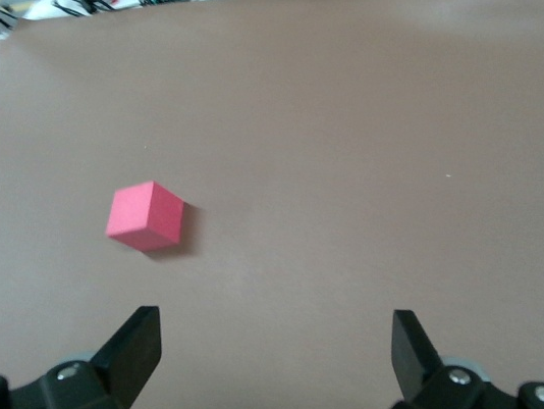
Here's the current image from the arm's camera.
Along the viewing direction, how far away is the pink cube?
It's about 43.8 cm away.
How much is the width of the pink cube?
It's about 8.1 cm across.
